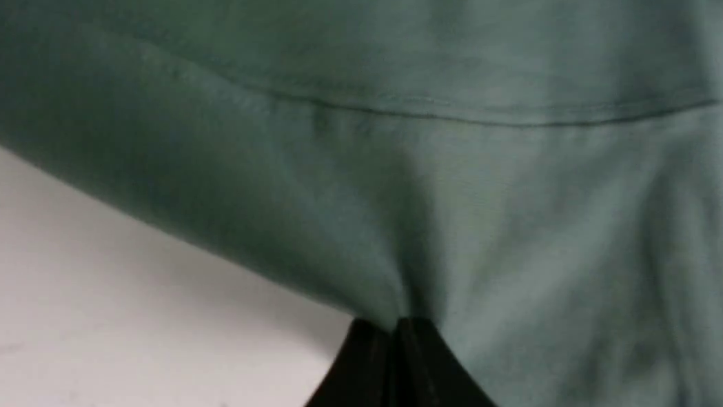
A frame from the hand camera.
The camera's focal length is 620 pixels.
What's the 3D distance the spot at (577, 370) to the spot at (230, 275) in millimeters? -> around 101 millimeters
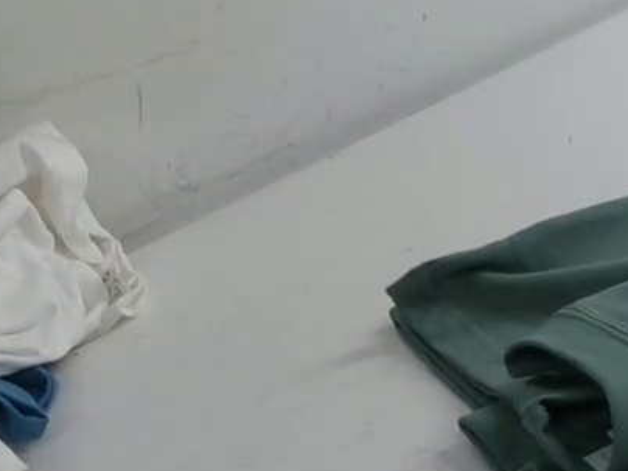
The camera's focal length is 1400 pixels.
What's the 3D distance the spot at (320, 168) to the spot at (311, 145) in millimeters? -> around 40 millimeters
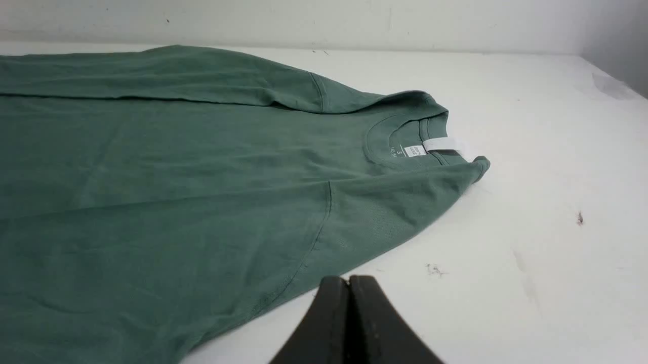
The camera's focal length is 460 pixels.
What's the 3D distance the spot at (260, 183) to the spot at (501, 243) in millimeters? -> around 216 millimeters
